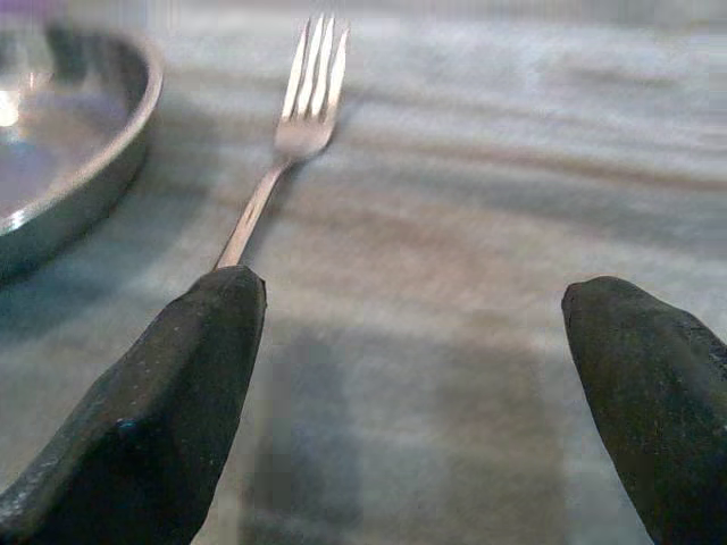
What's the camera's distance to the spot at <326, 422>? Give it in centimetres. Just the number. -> 10.1
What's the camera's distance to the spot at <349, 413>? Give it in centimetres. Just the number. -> 10.2
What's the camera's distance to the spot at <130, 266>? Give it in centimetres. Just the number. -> 13.3
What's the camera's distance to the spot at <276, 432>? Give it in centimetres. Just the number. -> 10.0
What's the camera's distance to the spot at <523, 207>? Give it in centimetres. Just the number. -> 14.4
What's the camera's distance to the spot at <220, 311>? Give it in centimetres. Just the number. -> 7.7
